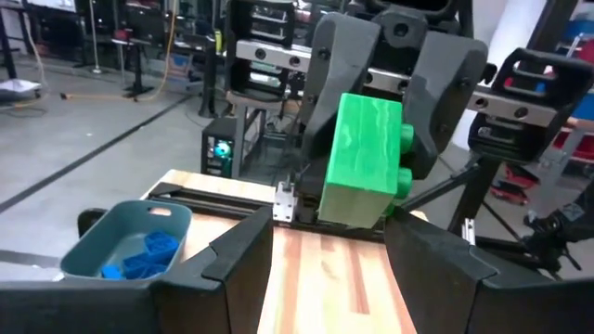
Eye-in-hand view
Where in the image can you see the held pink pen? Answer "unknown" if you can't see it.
unknown
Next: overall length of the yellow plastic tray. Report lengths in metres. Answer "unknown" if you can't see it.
unknown
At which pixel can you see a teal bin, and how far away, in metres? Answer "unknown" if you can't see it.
x=130, y=241, 0.593 m
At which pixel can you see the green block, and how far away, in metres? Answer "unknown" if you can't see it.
x=362, y=158, 0.086 m
